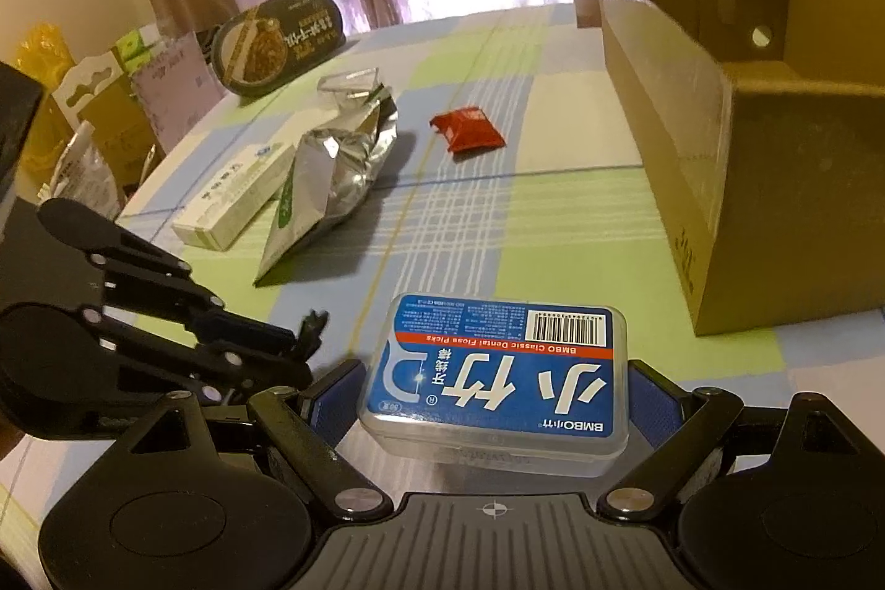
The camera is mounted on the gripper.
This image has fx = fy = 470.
With the box at (x=520, y=387) as the fixed target, is the small red packet moved down or up in the image?

down

Does the box at (x=520, y=387) have a width above 7cm? (yes/no)

no

is the box at (x=520, y=387) closer to the camera than the small red packet or farther? one word please

closer

